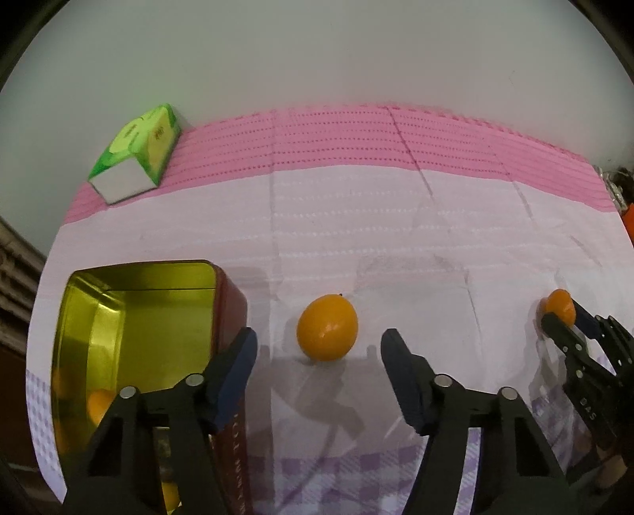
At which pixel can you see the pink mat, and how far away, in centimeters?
(356, 143), 25.2 centimeters

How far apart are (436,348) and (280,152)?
0.245 meters

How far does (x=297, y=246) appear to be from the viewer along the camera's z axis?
0.628 feet

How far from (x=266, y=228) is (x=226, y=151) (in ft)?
0.459

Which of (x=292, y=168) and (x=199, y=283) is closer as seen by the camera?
(x=199, y=283)

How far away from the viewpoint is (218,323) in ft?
0.385

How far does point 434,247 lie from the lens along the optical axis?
188mm

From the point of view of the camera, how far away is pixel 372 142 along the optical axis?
0.253m

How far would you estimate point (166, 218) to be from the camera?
0.707 feet

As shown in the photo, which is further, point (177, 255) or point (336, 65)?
point (336, 65)

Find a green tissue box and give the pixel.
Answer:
(136, 152)

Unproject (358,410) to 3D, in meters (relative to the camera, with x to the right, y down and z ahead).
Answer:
(0.026, 0.091, 0.135)

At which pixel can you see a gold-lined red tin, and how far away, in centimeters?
[131, 312], 16.7 centimeters

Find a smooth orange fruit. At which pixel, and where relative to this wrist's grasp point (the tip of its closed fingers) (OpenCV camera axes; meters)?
(327, 327), offset (0.006, -0.002, 0.000)

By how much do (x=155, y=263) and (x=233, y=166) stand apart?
0.156 m

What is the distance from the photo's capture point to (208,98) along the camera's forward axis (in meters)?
0.259

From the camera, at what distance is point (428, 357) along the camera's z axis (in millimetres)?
148

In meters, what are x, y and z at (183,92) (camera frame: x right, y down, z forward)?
(-0.191, -0.249, 0.239)

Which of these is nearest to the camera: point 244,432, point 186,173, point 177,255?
point 244,432

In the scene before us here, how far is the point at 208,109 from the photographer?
276 mm

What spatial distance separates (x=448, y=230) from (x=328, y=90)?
0.814 feet
